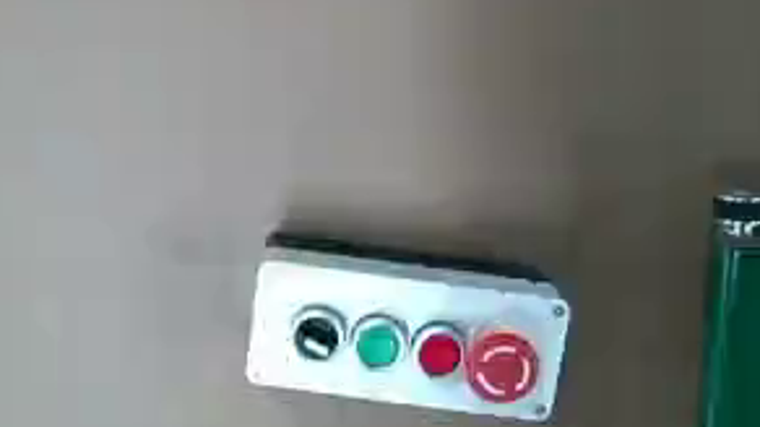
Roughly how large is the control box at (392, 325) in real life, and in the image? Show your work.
Actual size ~ 17.0 cm
Opposite edges: (253, 307), (563, 349)
Apparent size = sqrt((563 - 253)**2 + (349 - 307)**2) = 313 px
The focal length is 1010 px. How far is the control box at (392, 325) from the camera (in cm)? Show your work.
Depth = focal length * actual size / apparent size = 1010 * 17.0 / 313 = 54.9 cm
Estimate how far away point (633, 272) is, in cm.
60.9
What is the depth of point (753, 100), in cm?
58.8
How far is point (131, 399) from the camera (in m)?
0.63
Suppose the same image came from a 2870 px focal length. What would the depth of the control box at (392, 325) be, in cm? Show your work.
Depth = focal length * actual size / apparent size = 2870 * 17.0 / 313 = 155.9 cm
